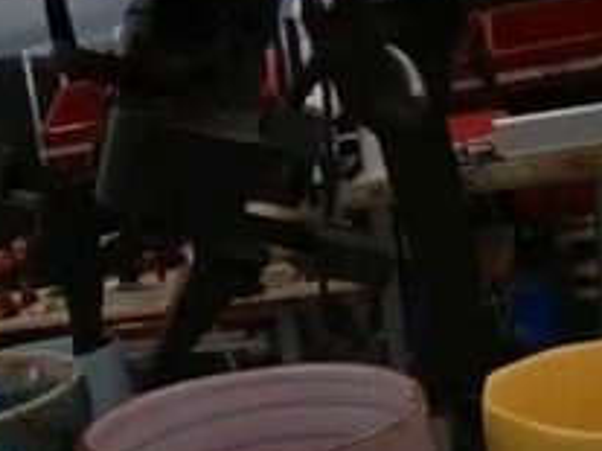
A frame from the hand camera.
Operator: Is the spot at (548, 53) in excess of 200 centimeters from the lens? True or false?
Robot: true
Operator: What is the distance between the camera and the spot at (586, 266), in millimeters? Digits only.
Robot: 3353
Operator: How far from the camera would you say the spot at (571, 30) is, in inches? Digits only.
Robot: 153.1
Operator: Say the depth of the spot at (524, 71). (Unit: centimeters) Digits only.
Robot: 386.5
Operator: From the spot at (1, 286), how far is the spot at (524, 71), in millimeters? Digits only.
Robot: 2169
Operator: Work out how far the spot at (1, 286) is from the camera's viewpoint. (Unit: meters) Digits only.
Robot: 3.465
